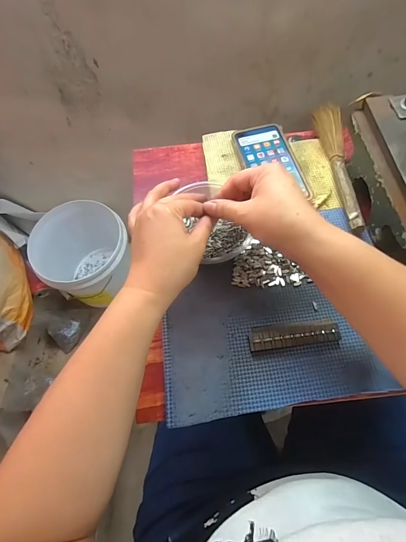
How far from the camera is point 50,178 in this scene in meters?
0.88

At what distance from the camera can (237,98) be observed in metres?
0.64

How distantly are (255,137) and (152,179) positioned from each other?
0.559 ft

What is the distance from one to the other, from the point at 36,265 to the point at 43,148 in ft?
1.09

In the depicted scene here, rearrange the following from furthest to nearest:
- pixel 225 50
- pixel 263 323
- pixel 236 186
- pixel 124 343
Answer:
1. pixel 225 50
2. pixel 263 323
3. pixel 236 186
4. pixel 124 343

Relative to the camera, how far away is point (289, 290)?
0.38 m

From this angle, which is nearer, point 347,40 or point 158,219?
point 158,219

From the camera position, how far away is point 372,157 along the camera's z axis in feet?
1.27

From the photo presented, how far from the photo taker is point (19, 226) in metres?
1.00

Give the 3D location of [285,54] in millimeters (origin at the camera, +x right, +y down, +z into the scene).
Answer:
(146, -381, 558)

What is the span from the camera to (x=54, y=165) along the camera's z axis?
83.2 cm

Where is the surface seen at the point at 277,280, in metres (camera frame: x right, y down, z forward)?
(0.091, 0.011, 0.387)

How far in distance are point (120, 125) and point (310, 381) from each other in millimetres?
644

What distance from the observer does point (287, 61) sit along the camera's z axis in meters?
0.57

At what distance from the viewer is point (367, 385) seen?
13.14 inches

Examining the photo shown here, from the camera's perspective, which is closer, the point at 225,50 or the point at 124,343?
the point at 124,343

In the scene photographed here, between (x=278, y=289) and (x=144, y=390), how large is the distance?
0.19 m

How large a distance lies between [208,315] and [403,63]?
544 mm

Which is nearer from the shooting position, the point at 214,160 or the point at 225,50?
the point at 214,160

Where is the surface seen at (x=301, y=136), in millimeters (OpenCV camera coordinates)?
(158, -215, 509)

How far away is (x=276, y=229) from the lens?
273 mm

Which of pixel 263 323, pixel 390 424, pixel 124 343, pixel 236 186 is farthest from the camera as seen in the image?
pixel 390 424

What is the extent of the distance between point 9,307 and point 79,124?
489mm
